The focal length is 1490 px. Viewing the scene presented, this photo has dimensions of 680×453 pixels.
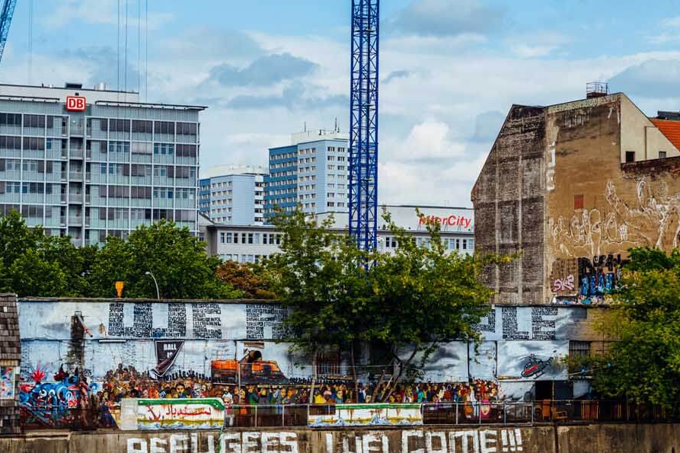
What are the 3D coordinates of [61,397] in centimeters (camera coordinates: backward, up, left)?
(-7117, -807, 1311)

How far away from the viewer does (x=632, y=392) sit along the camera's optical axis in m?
74.0

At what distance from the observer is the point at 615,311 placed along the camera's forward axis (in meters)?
79.0

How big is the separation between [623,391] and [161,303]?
77.9 feet

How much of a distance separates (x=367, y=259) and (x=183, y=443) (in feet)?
53.5

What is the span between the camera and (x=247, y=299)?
7548cm

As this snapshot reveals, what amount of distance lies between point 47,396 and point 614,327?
2930cm

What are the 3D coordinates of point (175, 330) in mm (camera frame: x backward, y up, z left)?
(-74368, -5121, 8119)

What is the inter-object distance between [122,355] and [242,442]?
9.06m

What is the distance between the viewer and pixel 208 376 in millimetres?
74707

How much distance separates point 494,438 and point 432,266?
11.3m

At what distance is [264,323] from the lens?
76463 mm

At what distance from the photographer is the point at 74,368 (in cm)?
7187

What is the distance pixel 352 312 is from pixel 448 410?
7634mm

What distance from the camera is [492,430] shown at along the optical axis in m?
71.2

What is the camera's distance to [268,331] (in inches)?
3013

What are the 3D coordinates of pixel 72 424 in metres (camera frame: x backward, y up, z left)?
(-66.93, -8.77, 11.82)

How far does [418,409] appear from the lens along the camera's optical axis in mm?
70641
